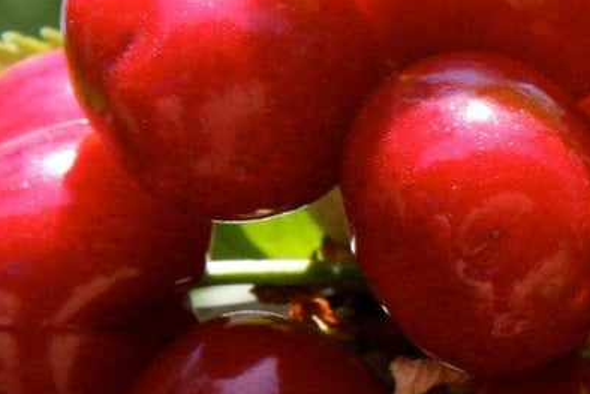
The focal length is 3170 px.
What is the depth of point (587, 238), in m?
0.224
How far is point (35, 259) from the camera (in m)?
0.235
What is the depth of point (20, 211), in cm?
23.7
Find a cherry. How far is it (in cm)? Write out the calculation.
Position in the image: (485, 213)
Edges: (414, 65), (553, 358)
Size in pixels = √((553 - 414)² + (358 - 65)²) = 324 px
True size ≈ 2.3 cm
Distance = focal length × true size / size in pixels = 3170 × 2.3 / 324 = 22.5 cm
